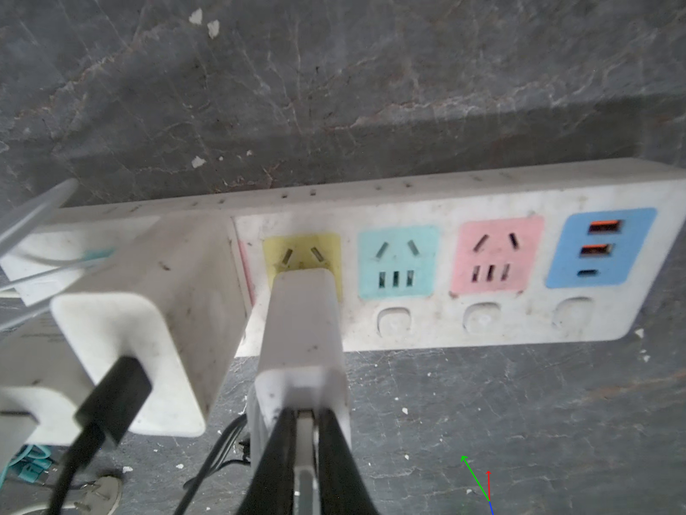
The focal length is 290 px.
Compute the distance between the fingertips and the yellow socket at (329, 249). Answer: 2.5 inches.
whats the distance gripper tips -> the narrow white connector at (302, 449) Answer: 0.7 inches.
